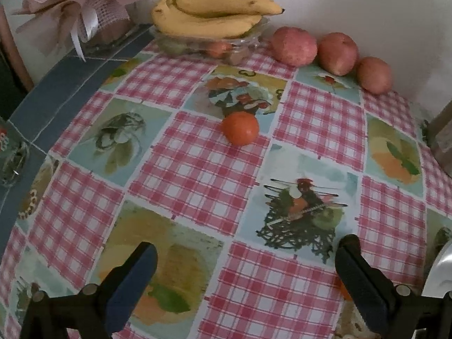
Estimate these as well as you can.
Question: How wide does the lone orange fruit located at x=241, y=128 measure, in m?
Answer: Around 0.04 meters

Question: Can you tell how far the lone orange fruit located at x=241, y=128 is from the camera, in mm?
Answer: Around 213 millimeters

